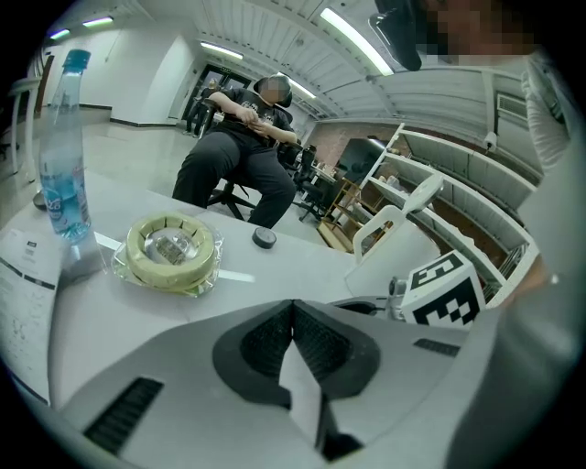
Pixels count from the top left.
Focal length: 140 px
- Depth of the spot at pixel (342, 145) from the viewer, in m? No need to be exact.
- I'd estimate 3.22 meters.
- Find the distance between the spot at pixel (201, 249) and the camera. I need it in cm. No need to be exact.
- Maybe 17 centimeters.
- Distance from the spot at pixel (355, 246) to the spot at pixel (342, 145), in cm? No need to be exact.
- Roughly 392 centimeters in a straight line.
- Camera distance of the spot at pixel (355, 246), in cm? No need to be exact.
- Around 37 centimeters.
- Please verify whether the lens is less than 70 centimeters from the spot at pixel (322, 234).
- no
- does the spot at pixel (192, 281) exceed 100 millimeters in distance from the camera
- yes
